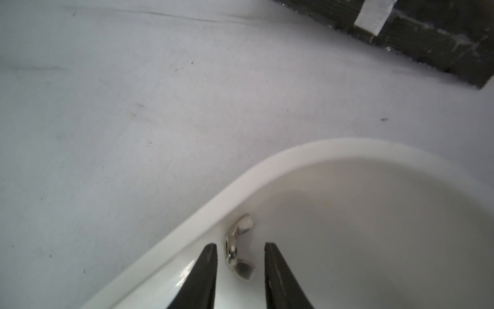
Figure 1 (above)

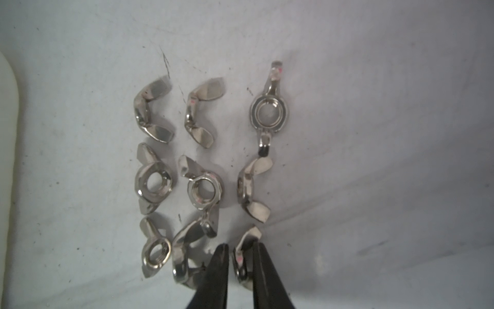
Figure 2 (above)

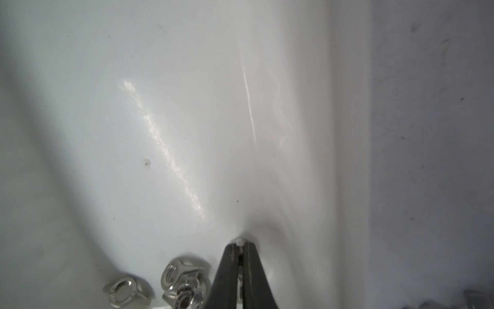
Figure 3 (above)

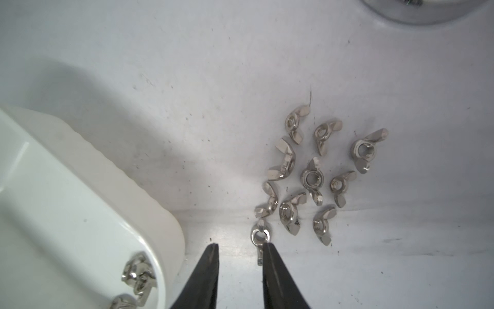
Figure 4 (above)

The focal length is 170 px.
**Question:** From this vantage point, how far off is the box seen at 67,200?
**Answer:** 7.2 inches

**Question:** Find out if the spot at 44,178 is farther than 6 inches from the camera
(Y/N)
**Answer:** Y

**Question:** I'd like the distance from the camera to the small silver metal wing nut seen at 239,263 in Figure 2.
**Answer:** 3.6 inches

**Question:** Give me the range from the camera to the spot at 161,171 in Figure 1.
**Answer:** 4.7 inches

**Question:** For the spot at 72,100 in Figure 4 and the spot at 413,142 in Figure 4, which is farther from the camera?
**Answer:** the spot at 72,100 in Figure 4

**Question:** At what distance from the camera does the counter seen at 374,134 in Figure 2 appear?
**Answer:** 3.4 inches

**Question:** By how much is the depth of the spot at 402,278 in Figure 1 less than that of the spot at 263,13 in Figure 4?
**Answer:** 2.5 inches

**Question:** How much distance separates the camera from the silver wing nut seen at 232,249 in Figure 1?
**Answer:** 4.1 inches

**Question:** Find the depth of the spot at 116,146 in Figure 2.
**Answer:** 4.2 inches

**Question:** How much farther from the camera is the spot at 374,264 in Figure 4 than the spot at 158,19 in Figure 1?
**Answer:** 1.0 inches

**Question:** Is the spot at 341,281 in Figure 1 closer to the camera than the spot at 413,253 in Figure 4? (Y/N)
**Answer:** Y

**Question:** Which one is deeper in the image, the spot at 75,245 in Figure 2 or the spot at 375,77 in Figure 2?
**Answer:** the spot at 75,245 in Figure 2

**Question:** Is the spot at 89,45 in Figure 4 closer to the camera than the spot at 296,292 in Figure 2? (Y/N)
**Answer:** N

